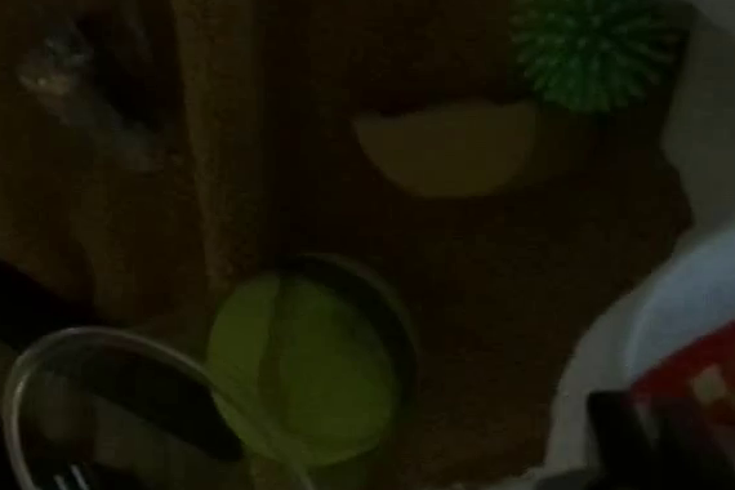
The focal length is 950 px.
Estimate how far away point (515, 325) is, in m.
0.29
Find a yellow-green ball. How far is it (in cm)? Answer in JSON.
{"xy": [295, 348], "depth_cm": 25.7}
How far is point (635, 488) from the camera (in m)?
0.13
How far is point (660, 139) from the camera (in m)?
0.24
